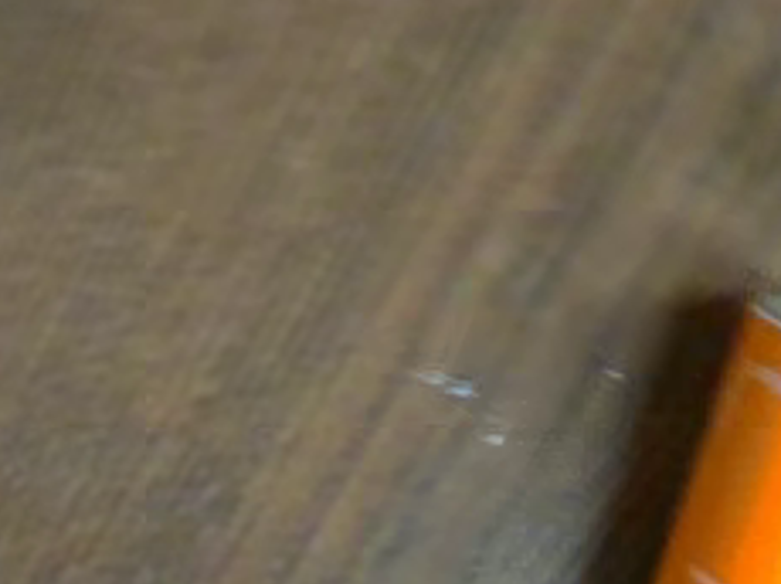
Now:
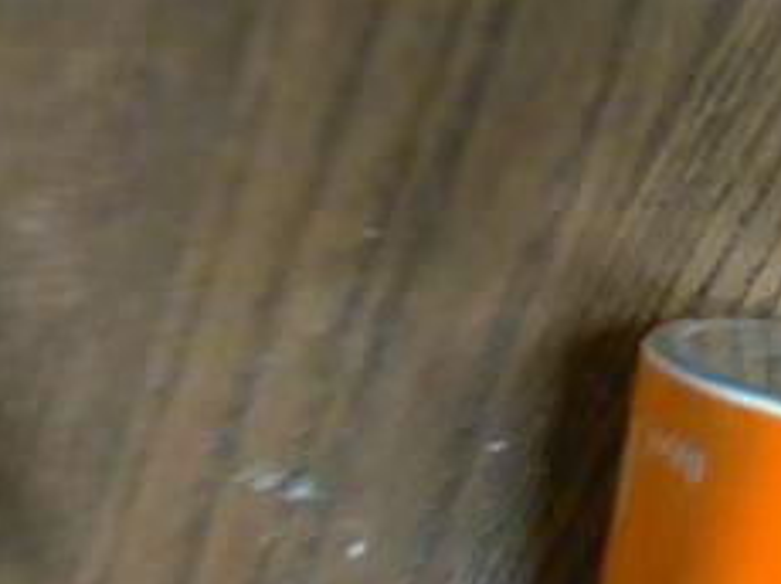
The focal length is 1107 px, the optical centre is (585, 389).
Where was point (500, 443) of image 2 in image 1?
[618, 372]
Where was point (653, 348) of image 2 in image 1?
[759, 306]
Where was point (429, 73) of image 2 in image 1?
[617, 95]
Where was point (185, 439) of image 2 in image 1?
[382, 340]
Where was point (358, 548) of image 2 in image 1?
[498, 439]
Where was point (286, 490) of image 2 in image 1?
[452, 388]
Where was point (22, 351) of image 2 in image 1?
[269, 257]
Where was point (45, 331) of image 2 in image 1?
[291, 244]
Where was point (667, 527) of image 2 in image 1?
[761, 436]
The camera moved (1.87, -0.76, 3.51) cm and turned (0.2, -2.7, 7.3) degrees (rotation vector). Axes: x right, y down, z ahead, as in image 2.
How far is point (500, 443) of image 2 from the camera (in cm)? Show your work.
In image 1: (618, 372)
Lens distortion: small
With the camera's turn undone = (618, 372) rotated by (-0.2, 2.7, -7.3) degrees = (668, 368)
Shift in x = 668 - 500 = 168 px
Pixels from centre = 668 - 585 = 83 px
Depth = (focal length * move right - pixels from centre * move ahead) / shift = (1107 * 1.87 - 83 * 3.51) / 168 = (2070.09 - 291.33) / 168 = 1778.76 / 168 = 10.6 cm
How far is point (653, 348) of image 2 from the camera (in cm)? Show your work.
In image 1: (759, 306)
Lens distortion: small
With the camera's turn undone = (759, 306) rotated by (-0.2, 2.7, -7.3) degrees = (801, 284)
Shift in x = 801 - 653 = 148 px
Pixels from centre = 801 - 585 = 216 px
Depth = (focal length * move right - pixels from centre * move ahead) / shift = (1107 * 1.87 - 216 * 3.51) / 148 = (2070.09 - 758.16) / 148 = 1311.93 / 148 = 8.9 cm
